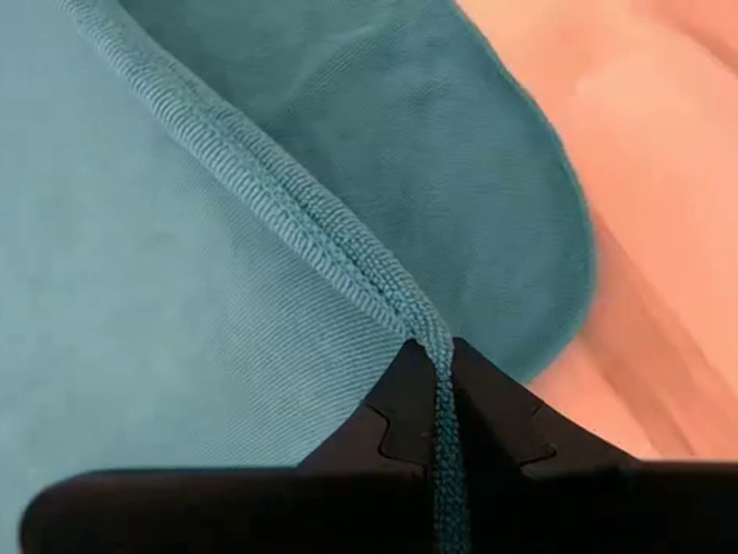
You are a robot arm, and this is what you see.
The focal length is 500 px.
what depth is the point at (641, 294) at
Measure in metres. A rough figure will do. Maybe 0.16 metres.
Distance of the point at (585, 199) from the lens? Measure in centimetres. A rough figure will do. It's about 17 centimetres away.
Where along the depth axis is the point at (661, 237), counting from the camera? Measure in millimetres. It's 164 millimetres away.
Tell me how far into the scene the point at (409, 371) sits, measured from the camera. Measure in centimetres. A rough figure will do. I'd say 9 centimetres.
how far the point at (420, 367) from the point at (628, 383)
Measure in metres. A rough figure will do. Roughly 0.11 metres in a straight line.
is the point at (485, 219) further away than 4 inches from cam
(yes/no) yes
